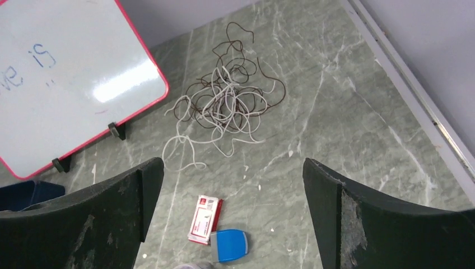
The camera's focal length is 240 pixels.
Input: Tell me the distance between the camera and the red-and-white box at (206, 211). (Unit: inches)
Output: 15.3in
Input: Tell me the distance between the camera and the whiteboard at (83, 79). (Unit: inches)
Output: 18.9in
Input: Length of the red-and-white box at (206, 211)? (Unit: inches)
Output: 2.8in
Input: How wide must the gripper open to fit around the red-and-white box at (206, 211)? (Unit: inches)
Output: 1.5in
